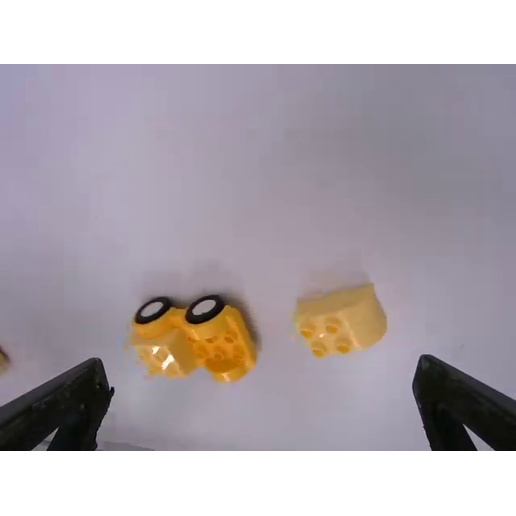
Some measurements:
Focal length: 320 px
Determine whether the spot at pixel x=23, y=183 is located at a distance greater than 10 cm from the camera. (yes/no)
yes
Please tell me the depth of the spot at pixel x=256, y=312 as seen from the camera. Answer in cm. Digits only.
22.0
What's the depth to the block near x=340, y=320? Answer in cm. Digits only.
17.7
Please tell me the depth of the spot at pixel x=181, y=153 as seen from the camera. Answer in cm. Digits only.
17.5
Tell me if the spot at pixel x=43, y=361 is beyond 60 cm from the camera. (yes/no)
no
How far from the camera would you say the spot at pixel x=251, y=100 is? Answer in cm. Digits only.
14.9
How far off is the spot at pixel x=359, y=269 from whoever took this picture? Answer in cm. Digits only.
17.7
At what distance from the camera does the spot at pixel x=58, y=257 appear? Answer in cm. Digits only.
26.2
